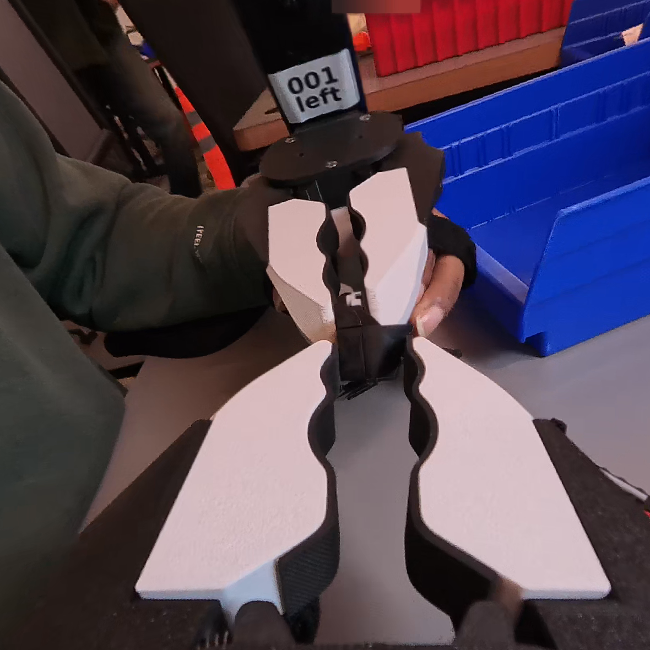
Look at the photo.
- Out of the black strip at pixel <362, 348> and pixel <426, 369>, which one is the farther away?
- The black strip at pixel <362, 348>
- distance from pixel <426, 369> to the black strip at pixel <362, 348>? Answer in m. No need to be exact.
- 0.03 m
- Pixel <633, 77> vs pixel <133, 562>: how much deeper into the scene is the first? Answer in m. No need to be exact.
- 0.31 m
